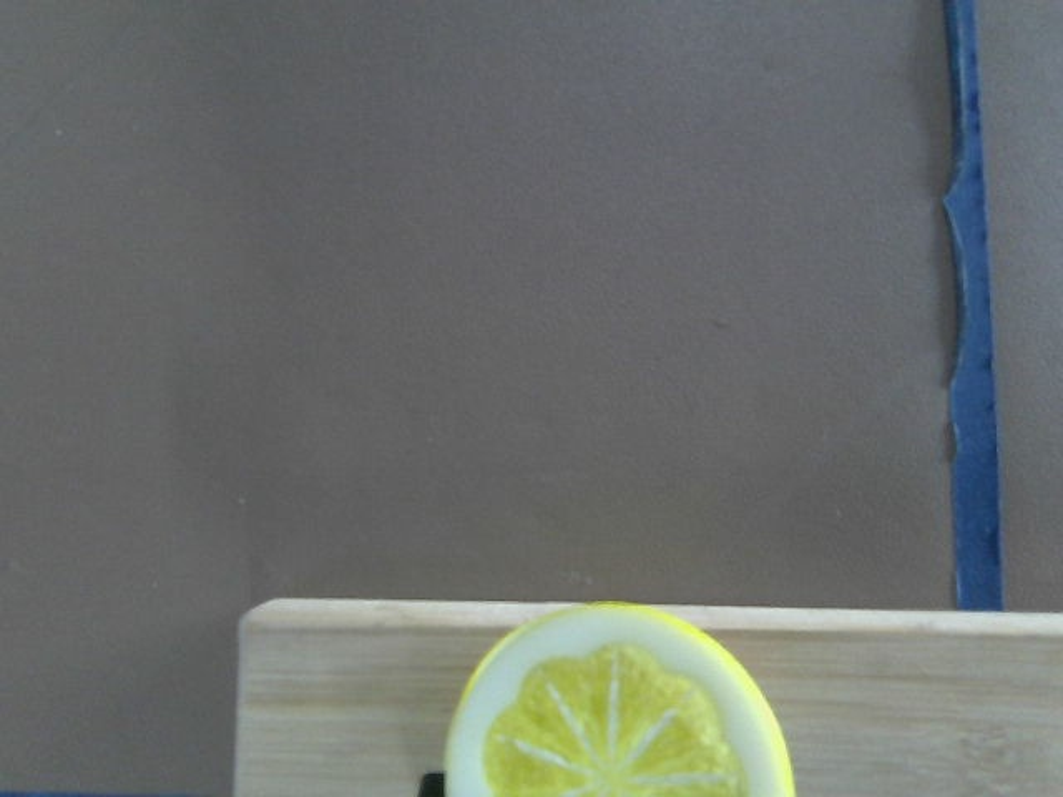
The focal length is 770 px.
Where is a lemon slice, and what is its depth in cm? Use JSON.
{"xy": [603, 698], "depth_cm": 12.5}
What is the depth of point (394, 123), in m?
0.189
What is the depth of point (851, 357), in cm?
17.7
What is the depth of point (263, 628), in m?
0.168
